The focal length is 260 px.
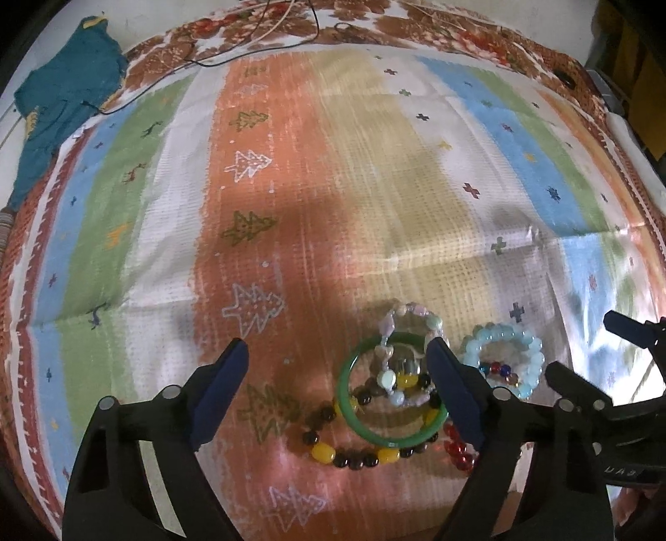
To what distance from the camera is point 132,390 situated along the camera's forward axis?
0.422 ft

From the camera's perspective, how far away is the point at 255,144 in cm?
21.2

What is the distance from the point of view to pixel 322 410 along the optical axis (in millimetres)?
139

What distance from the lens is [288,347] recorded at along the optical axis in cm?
15.4

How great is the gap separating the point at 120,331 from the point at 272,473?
15.1 cm

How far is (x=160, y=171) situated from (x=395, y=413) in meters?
0.298

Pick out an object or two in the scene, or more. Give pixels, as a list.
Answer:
- black-and-yellow bead bracelet (333, 454)
- red bead bracelet (459, 456)
- pale pastel bead bracelet (409, 316)
- multicoloured bead bracelet (497, 369)
- green bangle (353, 420)
- light blue bead bracelet (505, 333)

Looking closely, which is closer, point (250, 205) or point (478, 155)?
point (250, 205)

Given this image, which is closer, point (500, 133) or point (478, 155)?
point (478, 155)

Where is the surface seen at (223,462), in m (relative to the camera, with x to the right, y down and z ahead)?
(-0.072, 0.120, 0.118)

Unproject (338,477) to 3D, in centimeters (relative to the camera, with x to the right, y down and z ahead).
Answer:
(0.1, 12.6, 12.2)

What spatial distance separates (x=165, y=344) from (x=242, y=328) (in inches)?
2.38

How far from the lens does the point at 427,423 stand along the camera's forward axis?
13.7cm

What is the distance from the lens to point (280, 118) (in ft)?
0.744

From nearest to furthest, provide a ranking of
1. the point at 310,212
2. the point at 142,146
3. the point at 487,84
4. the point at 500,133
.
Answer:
the point at 310,212
the point at 142,146
the point at 500,133
the point at 487,84

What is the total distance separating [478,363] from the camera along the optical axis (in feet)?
0.488

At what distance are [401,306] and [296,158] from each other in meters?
0.151

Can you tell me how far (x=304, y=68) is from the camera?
27.0 centimetres
